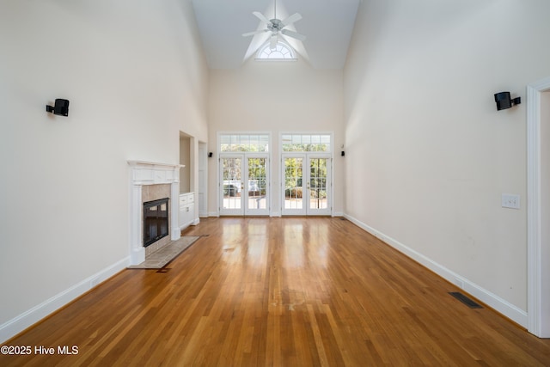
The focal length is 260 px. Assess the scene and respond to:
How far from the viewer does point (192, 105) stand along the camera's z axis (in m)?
6.22

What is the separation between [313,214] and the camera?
7.88 metres

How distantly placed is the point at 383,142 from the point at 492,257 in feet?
9.21

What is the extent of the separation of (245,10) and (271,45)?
4.88ft

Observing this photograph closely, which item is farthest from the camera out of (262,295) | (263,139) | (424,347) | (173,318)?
(263,139)

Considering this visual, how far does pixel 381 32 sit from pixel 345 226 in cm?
419

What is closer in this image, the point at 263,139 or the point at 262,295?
the point at 262,295

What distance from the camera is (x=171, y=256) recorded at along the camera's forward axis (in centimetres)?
389

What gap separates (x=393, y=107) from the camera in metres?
4.35

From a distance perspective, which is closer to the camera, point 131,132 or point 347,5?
point 131,132

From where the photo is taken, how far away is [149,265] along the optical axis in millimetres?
3521

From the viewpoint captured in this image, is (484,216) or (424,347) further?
(484,216)

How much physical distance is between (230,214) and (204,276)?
476 centimetres

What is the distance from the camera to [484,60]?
8.02 ft

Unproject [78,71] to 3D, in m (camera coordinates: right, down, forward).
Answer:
(-2.01, -1.14, 2.62)

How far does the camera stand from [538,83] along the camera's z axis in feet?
6.32

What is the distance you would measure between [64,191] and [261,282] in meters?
2.19

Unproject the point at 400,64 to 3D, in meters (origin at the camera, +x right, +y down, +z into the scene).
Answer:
(2.00, -1.90, 4.08)

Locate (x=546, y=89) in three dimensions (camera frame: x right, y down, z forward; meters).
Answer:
(2.01, -0.69, 1.90)

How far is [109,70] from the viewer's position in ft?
10.2

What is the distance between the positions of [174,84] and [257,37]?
326cm

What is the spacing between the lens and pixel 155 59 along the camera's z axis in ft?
14.1

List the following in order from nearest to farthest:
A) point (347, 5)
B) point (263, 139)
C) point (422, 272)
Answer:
1. point (422, 272)
2. point (347, 5)
3. point (263, 139)
